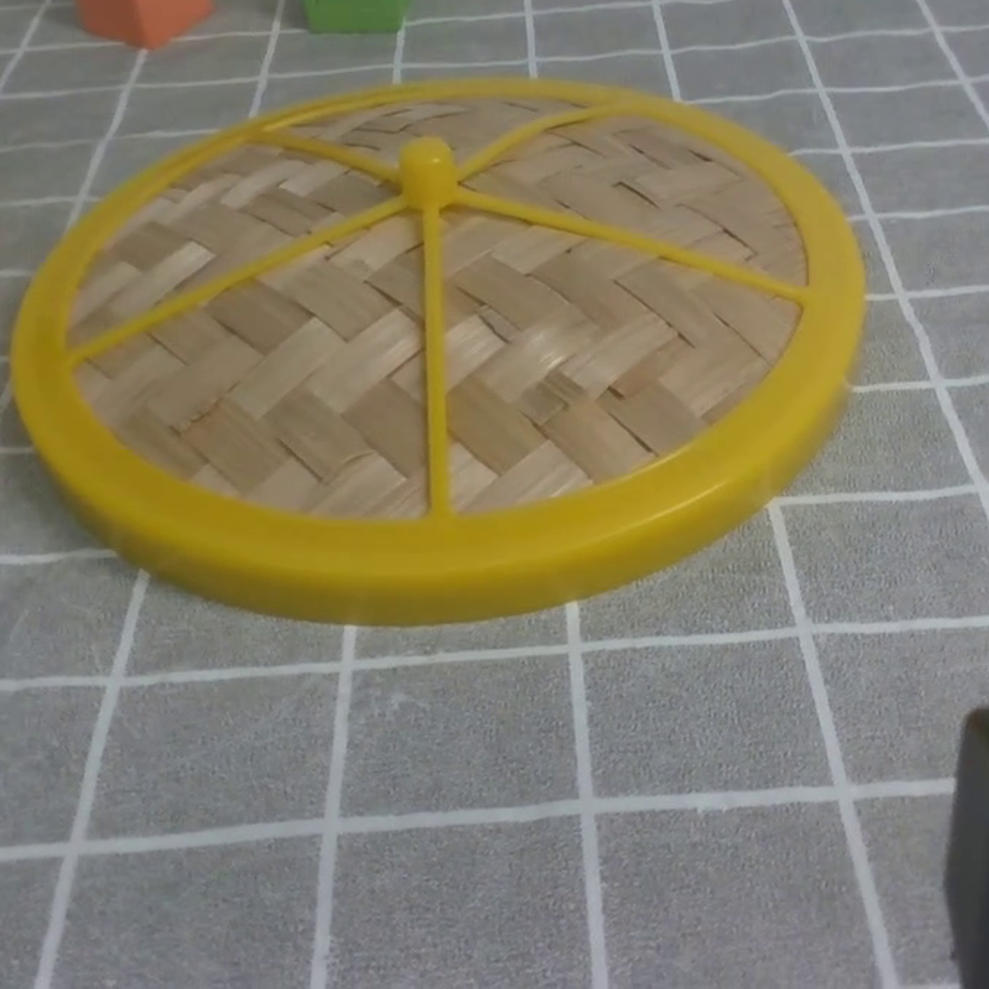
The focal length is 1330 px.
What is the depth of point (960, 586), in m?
0.290
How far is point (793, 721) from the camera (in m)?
0.268
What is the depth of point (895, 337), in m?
0.355
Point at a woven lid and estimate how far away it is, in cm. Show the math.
Pixel: (621, 239)
Opposite edges: (70, 333), (805, 281)
Apparent size = sqrt((805 - 70)**2 + (333 - 281)**2) = 737 px
Actual size ~ 19.1 cm
Depth = focal length * actual size / apparent size = 1330 * 19.1 / 737 = 34.5 cm
